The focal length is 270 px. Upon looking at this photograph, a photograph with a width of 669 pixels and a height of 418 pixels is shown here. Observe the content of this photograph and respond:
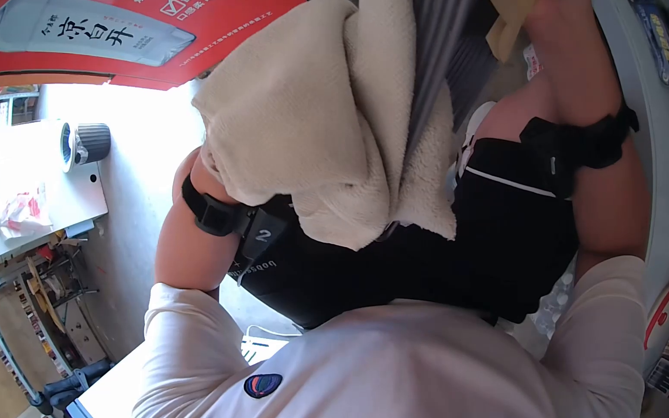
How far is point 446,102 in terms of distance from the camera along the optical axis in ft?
0.40

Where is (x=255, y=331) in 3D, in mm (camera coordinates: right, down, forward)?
(-316, 490, 944)

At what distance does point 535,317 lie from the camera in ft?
1.91

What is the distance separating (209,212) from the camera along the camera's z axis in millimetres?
218

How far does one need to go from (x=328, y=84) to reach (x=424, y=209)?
8.9 cm

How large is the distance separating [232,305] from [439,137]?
108.5cm

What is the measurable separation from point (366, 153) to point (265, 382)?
0.21 metres

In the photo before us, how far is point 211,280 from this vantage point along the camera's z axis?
11.02 inches

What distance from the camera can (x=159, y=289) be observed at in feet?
0.80

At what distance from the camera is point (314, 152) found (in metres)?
0.10

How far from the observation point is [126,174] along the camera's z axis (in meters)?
0.98

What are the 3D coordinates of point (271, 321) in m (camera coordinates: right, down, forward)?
(-0.257, 0.460, 0.995)

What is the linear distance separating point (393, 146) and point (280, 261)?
247mm

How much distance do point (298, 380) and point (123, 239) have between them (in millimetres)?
1424

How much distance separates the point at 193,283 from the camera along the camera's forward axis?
26.2 centimetres

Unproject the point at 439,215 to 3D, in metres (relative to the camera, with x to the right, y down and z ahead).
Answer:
(0.064, 0.004, 0.153)

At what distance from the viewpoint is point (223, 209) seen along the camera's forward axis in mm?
218
